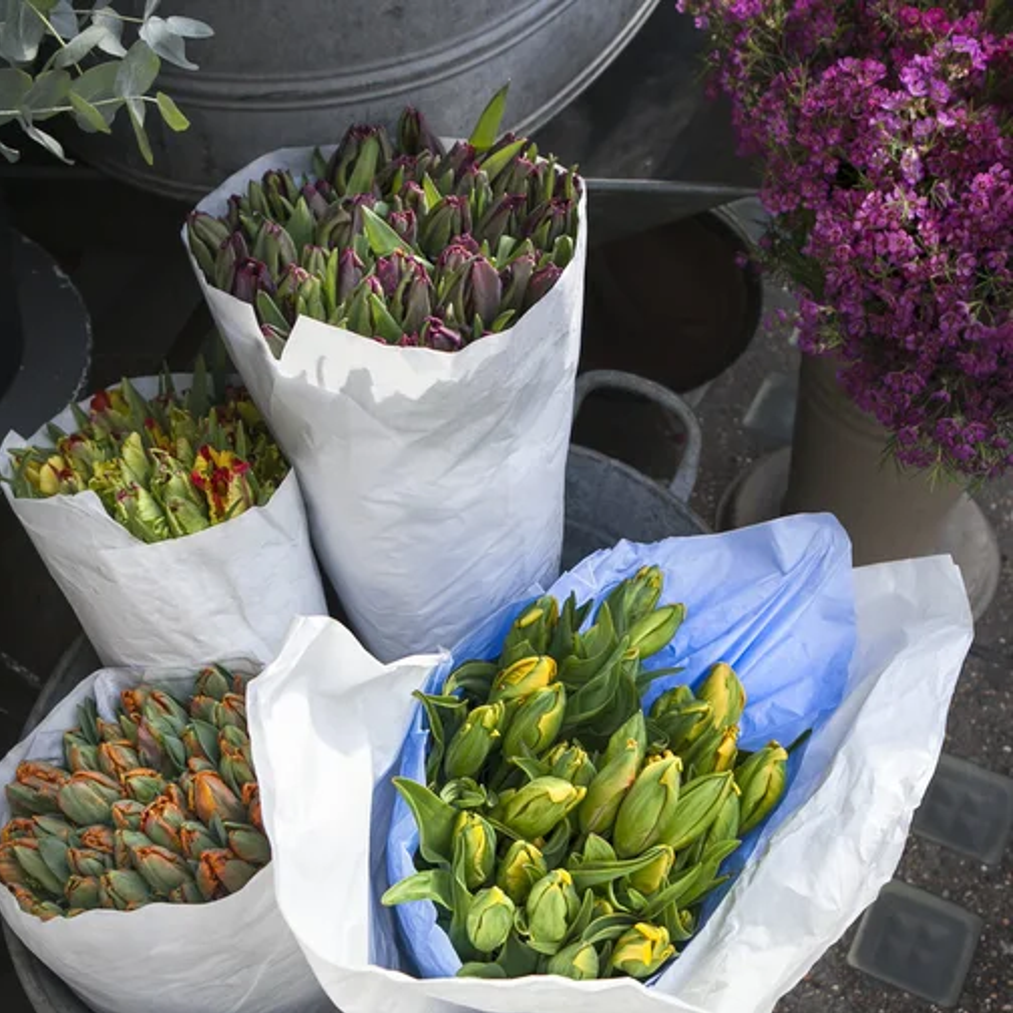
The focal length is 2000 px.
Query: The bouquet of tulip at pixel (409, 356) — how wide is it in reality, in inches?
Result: approx. 7.4 in
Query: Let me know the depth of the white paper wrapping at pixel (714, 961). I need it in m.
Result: approx. 1.053 m
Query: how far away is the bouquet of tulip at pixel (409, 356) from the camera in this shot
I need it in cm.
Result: approx. 105.6 cm
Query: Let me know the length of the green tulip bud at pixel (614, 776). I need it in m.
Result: approx. 0.070 m
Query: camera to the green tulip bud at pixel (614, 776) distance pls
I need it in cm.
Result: approx. 106.7 cm
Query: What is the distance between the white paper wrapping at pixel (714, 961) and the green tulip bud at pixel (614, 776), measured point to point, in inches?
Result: approx. 4.3 in
